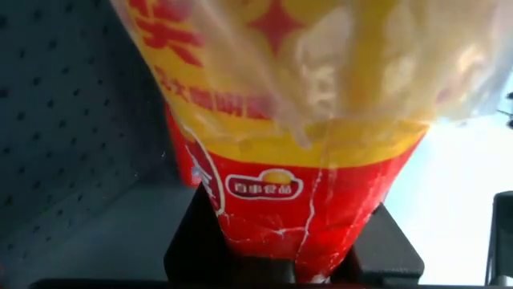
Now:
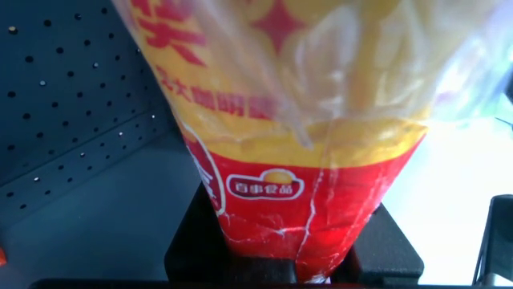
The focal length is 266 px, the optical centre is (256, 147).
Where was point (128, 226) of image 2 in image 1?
[134, 255]
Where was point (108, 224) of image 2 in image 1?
[114, 254]
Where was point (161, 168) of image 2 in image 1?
[163, 193]
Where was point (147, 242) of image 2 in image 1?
[153, 270]
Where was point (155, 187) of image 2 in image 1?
[158, 213]
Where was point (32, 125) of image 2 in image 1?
[35, 166]
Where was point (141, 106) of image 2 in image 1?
[139, 135]
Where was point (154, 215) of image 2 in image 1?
[158, 241]
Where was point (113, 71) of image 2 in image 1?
[109, 105]
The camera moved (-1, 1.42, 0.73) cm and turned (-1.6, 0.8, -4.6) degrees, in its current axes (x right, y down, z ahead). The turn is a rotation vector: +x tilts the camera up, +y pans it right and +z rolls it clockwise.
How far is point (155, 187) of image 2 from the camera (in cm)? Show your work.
In image 1: (158, 213)
Lens distortion: small
Corrected for the turn = (158, 213) rotated by (1.6, -0.8, 4.6) degrees = (150, 197)
Parallax in y = 197 - 187 = 10 px
Pixels from centre = 197 - 147 = 50 px
Depth = (focal length * move down - pixels from centre * move ahead) / parallax = (266 * 1.42 - 50 * 0.73) / 10 = (377.72 - 36.5) / 10 = 341.22 / 10 = 34.1 cm
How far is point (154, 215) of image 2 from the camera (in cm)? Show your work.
In image 1: (158, 241)
Lens distortion: small
Corrected for the turn = (158, 241) rotated by (1.6, -0.8, 4.6) degrees = (148, 225)
Parallax in y = 225 - 215 = 10 px
Pixels from centre = 225 - 147 = 78 px
Depth = (focal length * move down - pixels from centre * move ahead) / parallax = (266 * 1.42 - 78 * 0.73) / 10 = (377.72 - 56.94) / 10 = 320.78 / 10 = 32.1 cm
